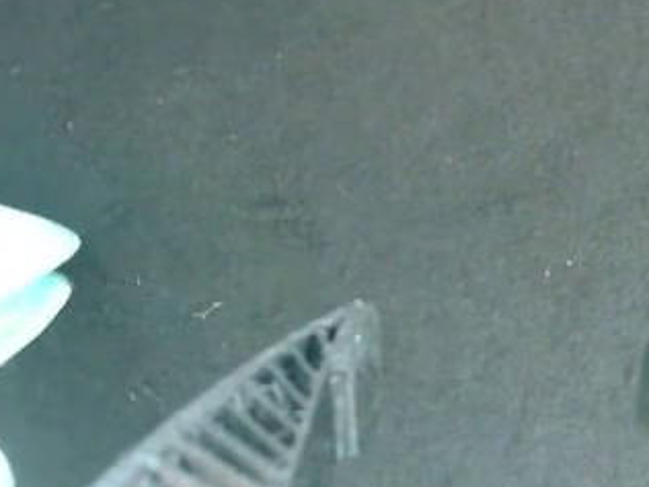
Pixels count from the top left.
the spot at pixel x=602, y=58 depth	0.249 m
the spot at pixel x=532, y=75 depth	0.253 m
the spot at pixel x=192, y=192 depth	0.269 m
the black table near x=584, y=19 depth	0.250 m
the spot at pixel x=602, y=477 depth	0.255 m
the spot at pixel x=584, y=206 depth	0.252 m
